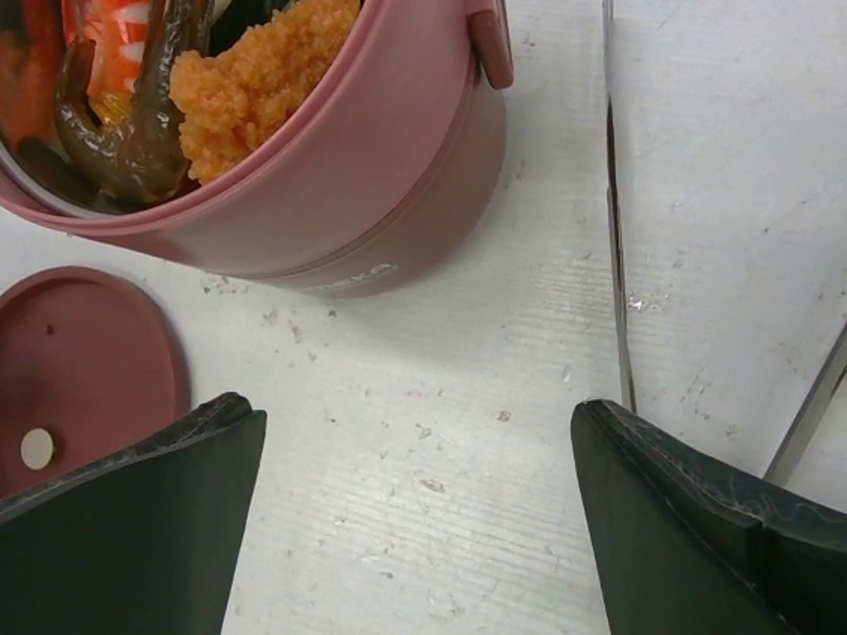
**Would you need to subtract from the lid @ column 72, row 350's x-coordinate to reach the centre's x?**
No.

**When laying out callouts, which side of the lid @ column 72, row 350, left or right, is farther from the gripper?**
Left.

